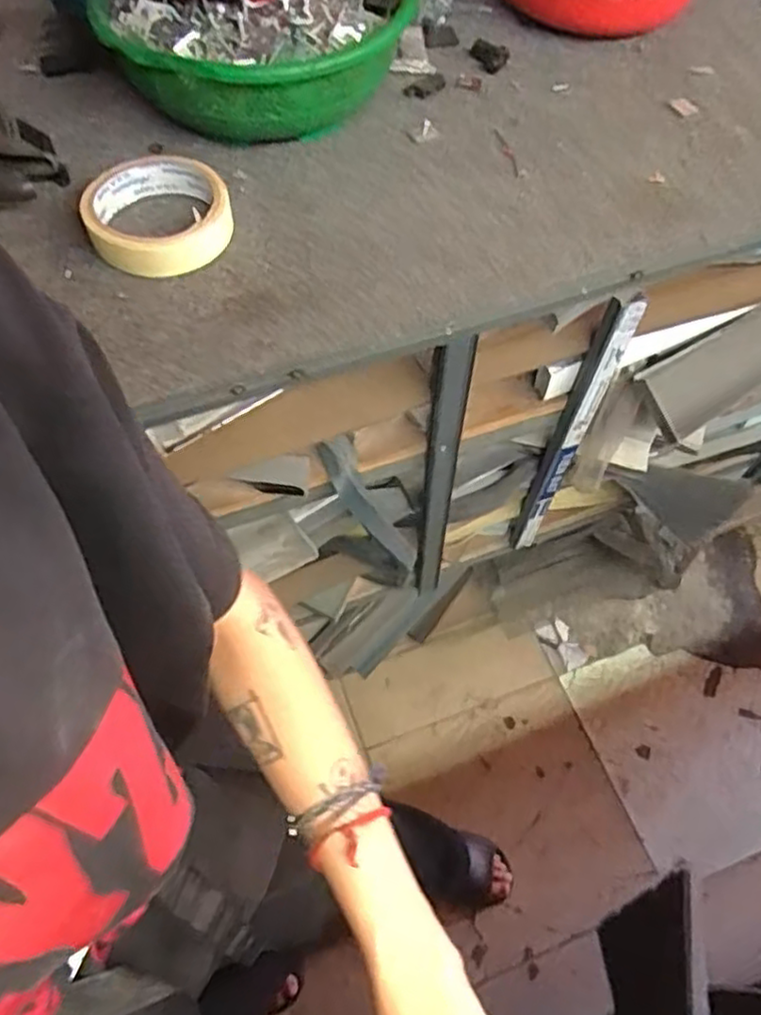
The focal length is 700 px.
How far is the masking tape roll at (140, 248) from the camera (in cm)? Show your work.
Edge pixels: (78, 215), (233, 215)
Physical span ≈ 10.3 cm
Apparent span = 233 - 78 = 155 px
Depth = focal length * physical span / apparent span = 700 * 10.3 / 155 = 46.5 cm
